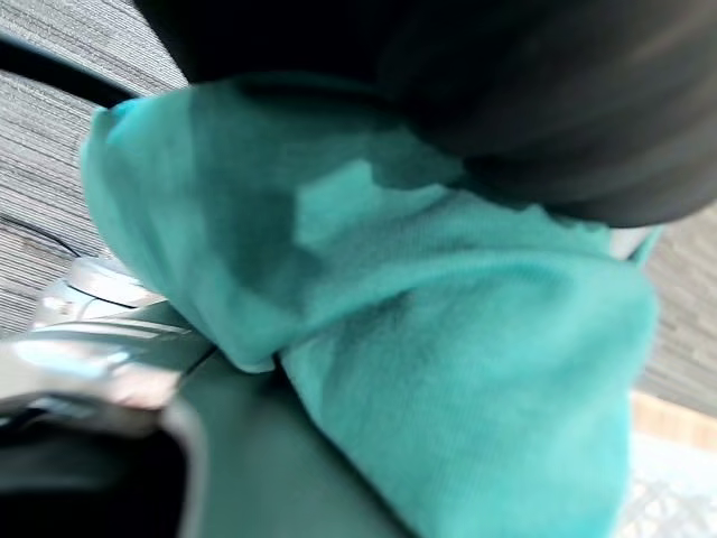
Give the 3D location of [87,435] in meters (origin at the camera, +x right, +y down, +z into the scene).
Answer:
(-0.054, 0.030, 0.066)

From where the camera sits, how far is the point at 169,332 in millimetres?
99

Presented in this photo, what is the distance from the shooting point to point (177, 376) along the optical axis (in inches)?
2.96

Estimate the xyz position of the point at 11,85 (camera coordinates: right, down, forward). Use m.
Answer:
(-0.542, -0.294, 0.503)

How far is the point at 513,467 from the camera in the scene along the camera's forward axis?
0.173ft

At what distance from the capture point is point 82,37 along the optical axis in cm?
53.2

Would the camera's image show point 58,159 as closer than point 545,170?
No

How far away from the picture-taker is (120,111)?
0.274ft

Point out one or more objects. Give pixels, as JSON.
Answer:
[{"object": "teal cloth", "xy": [449, 336]}]

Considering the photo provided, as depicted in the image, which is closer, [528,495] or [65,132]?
[528,495]

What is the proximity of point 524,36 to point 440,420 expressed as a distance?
0.058 metres

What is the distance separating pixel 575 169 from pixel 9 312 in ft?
2.357

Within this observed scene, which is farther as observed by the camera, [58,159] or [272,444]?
[58,159]

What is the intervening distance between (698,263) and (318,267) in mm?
1399

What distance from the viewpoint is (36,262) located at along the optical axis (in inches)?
20.14

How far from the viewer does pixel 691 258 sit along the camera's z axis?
1011 mm

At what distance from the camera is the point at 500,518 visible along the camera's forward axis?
52 mm
